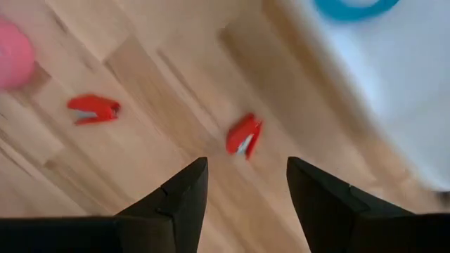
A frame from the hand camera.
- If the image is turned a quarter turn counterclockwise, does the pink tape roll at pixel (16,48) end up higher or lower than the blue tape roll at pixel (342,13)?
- Lower
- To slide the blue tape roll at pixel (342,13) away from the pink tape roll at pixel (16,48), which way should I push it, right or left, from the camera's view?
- Right
